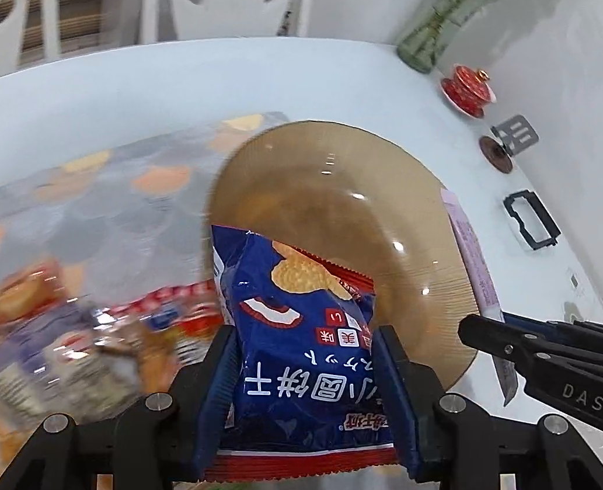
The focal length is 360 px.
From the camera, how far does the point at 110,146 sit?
329 mm

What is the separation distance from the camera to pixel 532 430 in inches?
2.59

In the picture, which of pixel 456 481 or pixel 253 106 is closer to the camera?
pixel 456 481

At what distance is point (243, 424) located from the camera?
0.319 ft

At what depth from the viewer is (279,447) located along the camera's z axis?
10.0 centimetres

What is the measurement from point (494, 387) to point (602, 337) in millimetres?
241

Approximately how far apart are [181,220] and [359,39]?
1.980ft

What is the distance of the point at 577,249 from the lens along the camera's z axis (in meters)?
0.61

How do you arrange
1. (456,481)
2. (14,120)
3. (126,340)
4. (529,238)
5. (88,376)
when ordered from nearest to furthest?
1. (456,481)
2. (88,376)
3. (126,340)
4. (14,120)
5. (529,238)

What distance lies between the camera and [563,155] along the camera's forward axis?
0.58 m

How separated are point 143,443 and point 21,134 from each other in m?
0.40

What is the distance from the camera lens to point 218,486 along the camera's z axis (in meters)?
0.20

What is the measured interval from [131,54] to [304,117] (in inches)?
10.38

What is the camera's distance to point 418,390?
0.08 metres

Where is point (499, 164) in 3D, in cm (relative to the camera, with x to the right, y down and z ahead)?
(39.0, -15.8, 61.8)

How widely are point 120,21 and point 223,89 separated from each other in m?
0.75

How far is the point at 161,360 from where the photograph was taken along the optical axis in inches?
8.40

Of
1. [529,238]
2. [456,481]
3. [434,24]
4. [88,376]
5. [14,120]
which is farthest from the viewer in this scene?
[434,24]

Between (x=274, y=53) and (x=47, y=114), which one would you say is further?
(x=274, y=53)

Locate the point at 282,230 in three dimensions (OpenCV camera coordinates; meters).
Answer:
(-0.018, -0.014, 0.343)

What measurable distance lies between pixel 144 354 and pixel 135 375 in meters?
0.02

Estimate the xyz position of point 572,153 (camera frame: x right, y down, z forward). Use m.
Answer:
(0.556, -0.186, 0.566)

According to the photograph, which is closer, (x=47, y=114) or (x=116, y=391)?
(x=116, y=391)
